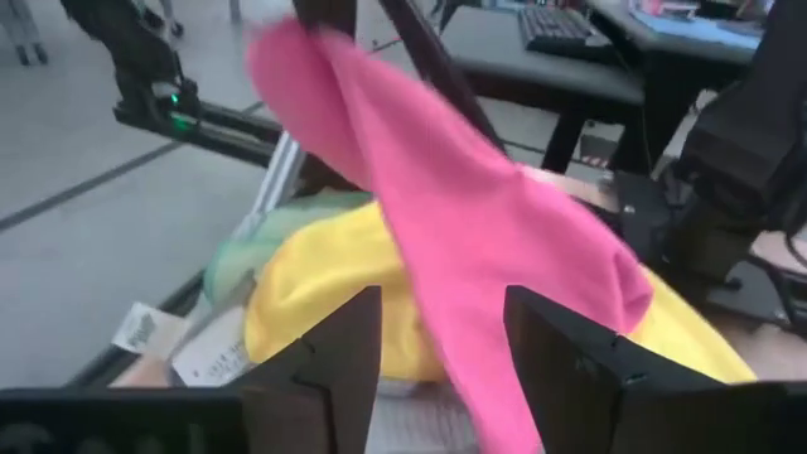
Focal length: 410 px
(1) Would a person carrying the white tag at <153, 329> over to the yellow towel at <334, 259> have to move it toward the right or the left side of the photo?
Solution: right
(2) For the pink towel at <492, 232> to end up at the white tag, does it shift right or left?
Solution: left
(3) Where is the pink towel at <492, 232> vertically in the frame compared to the white tag, up or down?
Solution: up
(4) Relative to the photo, should the white tag be pushed down or up so it arrives at the yellow towel at <334, 259>?
Solution: up
(5) Would the fingertips undershoot the level of the pink towel at <492, 232> were the gripper moved 0.07 metres forward along its axis? Answer yes or no.
Solution: Yes.
